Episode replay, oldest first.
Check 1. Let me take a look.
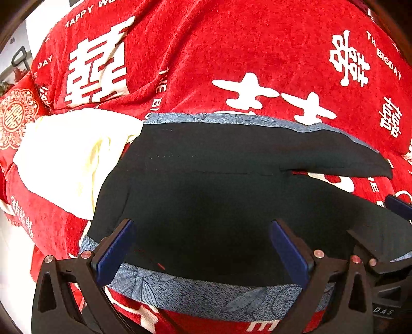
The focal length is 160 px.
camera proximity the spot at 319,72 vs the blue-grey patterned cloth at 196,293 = The blue-grey patterned cloth at 196,293.
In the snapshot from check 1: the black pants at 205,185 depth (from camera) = 19.9 centimetres.
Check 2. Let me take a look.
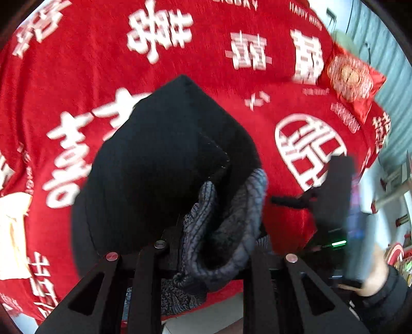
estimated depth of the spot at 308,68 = 51.4 centimetres.
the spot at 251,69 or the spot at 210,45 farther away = The spot at 251,69.
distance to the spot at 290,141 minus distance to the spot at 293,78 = -18.6 centimetres.
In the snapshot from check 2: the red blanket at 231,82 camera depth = 48.0 centimetres.
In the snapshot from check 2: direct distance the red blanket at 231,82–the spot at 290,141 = 29.5 centimetres.
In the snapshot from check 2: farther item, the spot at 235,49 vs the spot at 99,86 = The spot at 235,49.
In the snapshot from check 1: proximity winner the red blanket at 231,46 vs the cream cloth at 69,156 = The cream cloth.
